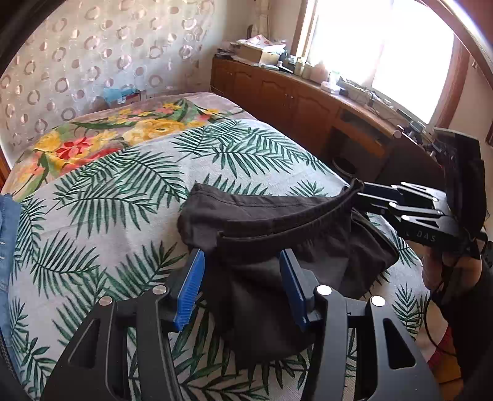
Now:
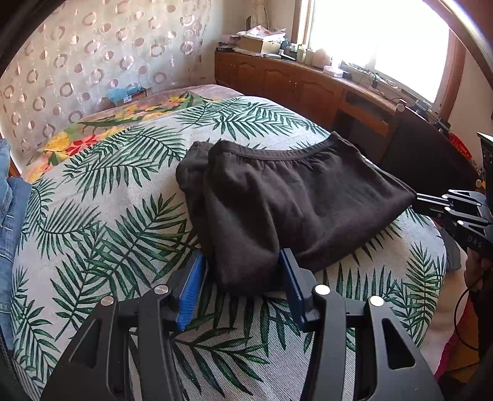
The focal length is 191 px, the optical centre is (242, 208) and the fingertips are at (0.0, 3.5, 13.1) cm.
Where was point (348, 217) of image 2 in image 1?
[340, 274]
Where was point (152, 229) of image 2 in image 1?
[156, 281]
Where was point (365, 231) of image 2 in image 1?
[354, 290]
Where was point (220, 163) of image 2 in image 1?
[223, 217]
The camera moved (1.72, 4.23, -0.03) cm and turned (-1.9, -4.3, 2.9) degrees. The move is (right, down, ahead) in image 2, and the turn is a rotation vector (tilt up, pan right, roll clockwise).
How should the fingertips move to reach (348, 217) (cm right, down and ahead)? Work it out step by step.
Same point in image 1: (340, 274)
Lens distortion: too large to triangulate
Estimated depth ≈ 14.1 cm
Right of the camera ≈ 8.8 cm
Down from the camera ≈ 0.8 cm
From the fingertips = (right, down, depth) - fingertips = (8.8, 0.8, 14.1) - (0.0, 3.5, 13.1) = (8.8, -2.7, 1.0) cm
Is that point where the fingertips would close? no
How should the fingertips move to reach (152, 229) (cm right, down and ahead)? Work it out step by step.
Same point in image 1: (156, 281)
Lens distortion: too large to triangulate
Estimated depth ≈ 14.7 cm
Right of the camera ≈ -7.5 cm
Down from the camera ≈ 1.7 cm
From the fingertips = (right, down, depth) - fingertips = (-7.5, 1.7, 14.7) - (0.0, 3.5, 13.1) = (-7.5, -1.8, 1.6) cm
Is that point where the fingertips would close? no
